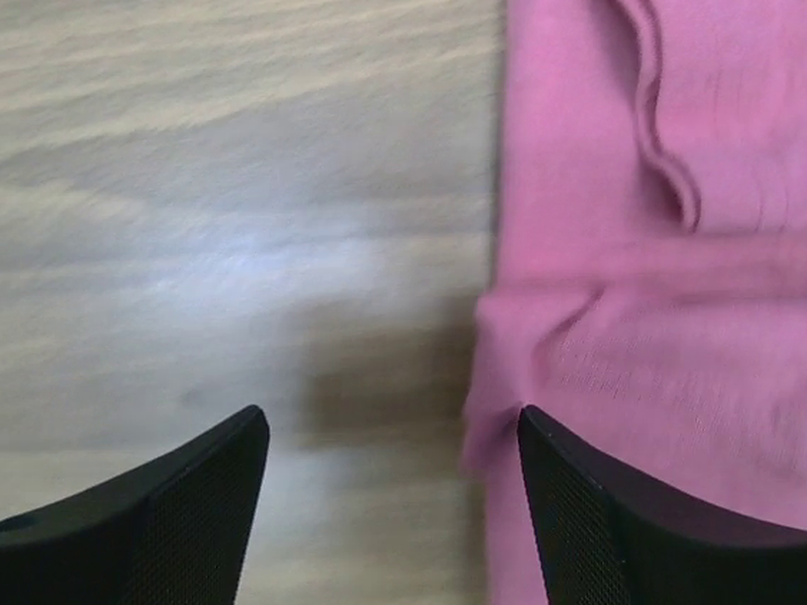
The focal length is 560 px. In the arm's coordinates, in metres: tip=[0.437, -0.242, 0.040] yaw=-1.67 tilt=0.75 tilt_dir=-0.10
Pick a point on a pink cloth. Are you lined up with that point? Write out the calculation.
Pink cloth: pixel (700, 356)
Going straight down, the gripper lands at: (394, 393)
Gap right in the picture ≈ 0.085 m
Gap up in the picture ≈ 0.013 m
Picture right, in the arm's axes = (cos(yaw), sin(yaw)) = (cos(-1.67), sin(-1.67)) = (-0.099, -0.995)
Picture up, in the arm's axes = (-sin(yaw), cos(yaw)) = (0.995, -0.099)
Move = gap right × picture right + gap up × picture up = 0.085 × (-0.099, -0.995) + 0.013 × (0.995, -0.099) = (0.005, -0.086) m
Goal = tip + move = (0.437, -0.242) + (0.005, -0.086) = (0.442, -0.328) m
Length of the move = √(0.005² + (-0.086)²) = 0.086 m
Lined up (within 0.02 m)? 0.086 ≥ 0.02, so no
